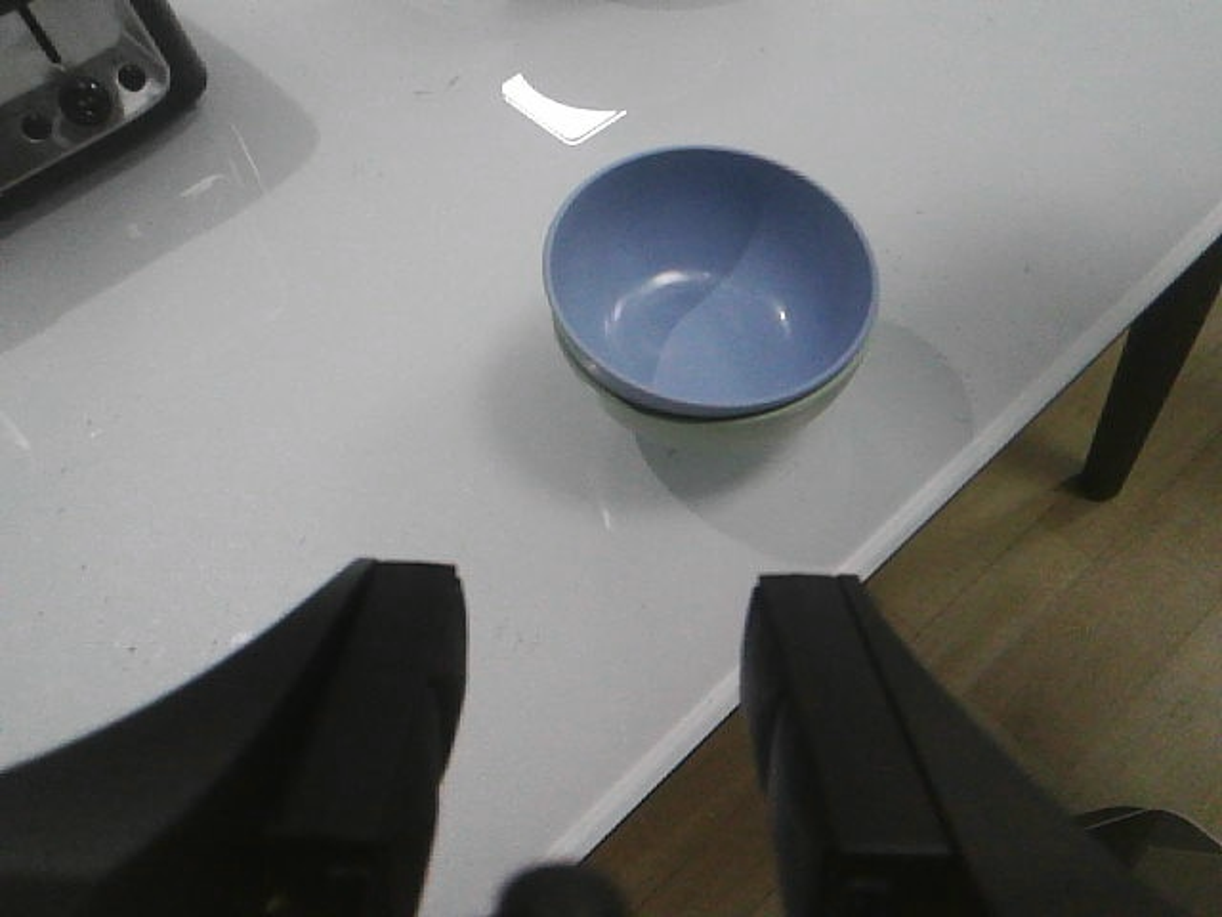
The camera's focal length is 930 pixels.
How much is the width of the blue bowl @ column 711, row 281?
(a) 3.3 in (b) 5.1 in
(b)
